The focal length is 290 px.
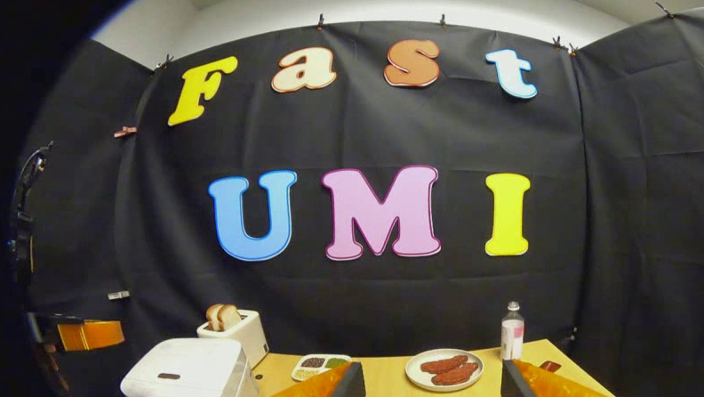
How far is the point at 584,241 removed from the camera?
0.810 meters

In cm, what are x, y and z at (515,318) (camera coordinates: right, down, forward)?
(39.8, 33.8, 56.8)

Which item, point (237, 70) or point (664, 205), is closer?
point (664, 205)

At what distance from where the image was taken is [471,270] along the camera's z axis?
82.8 cm

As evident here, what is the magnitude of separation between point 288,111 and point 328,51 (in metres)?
0.304

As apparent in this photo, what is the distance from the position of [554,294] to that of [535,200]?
40.7 centimetres

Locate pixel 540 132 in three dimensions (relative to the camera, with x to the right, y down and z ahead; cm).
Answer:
(70.8, -32.9, 91.6)

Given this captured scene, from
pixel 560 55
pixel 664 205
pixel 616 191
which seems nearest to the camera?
pixel 664 205

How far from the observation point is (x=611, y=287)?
63.2 cm

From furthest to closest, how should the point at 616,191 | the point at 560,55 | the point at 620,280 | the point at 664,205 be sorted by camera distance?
the point at 560,55 → the point at 616,191 → the point at 620,280 → the point at 664,205

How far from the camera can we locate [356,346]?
2.719ft

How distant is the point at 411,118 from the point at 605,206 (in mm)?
797

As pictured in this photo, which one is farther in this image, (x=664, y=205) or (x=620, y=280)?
(x=620, y=280)

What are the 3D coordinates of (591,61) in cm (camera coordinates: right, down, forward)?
(98.0, -78.8, 80.9)

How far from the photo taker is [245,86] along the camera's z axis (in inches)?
35.37

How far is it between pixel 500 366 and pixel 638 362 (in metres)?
0.541

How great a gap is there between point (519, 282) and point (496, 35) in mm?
1223

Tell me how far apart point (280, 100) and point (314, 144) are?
0.229 metres

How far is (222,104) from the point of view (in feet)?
2.929

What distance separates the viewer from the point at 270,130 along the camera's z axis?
90.0 centimetres

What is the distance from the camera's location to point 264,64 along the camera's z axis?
908 mm

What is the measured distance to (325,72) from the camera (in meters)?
0.920

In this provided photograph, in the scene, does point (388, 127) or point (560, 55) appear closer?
point (388, 127)
